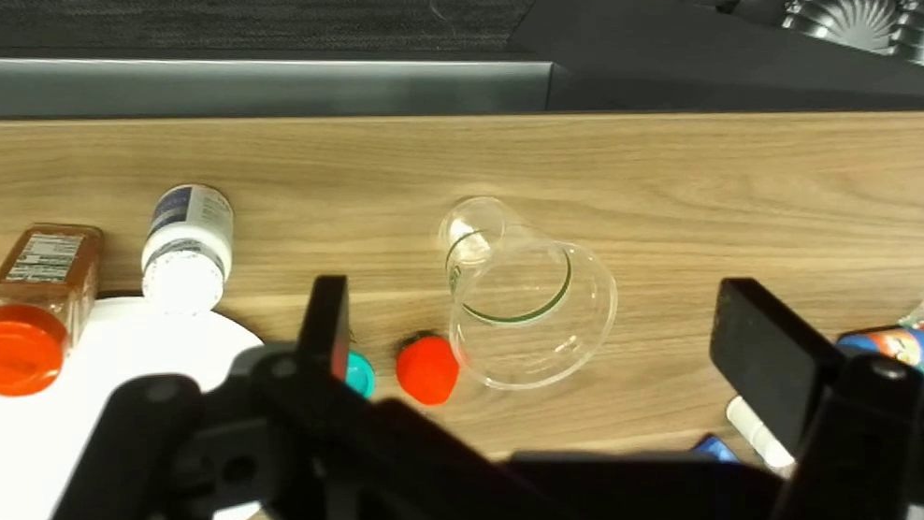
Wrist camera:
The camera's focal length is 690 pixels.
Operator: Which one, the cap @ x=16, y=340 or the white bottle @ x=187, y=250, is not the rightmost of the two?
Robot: The cap
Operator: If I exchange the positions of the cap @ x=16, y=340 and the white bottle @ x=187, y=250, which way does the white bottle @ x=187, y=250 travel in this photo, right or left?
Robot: Left
